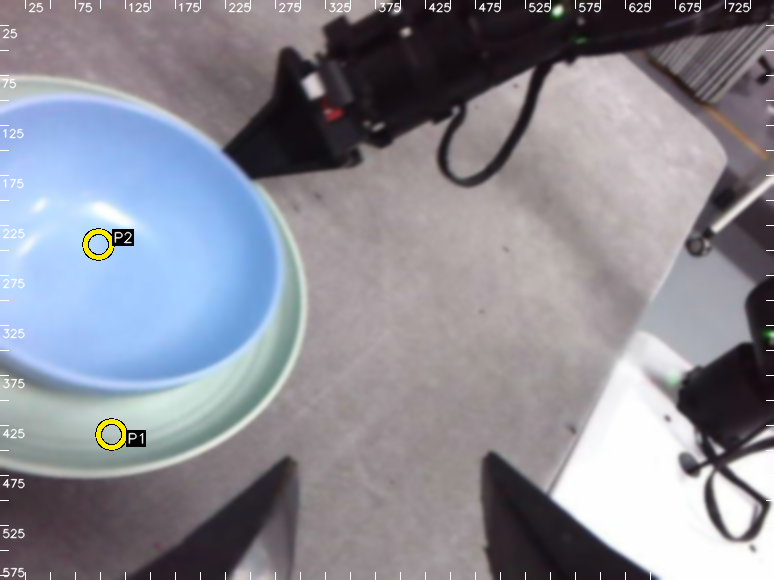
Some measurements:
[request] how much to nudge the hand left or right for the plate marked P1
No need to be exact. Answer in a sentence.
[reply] My estimate is 12 cm to the left.
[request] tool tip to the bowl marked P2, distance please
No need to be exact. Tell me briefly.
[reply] roughly 23 cm
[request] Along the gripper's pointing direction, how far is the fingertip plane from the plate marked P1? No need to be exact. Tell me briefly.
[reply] 12 cm from the fingertips.
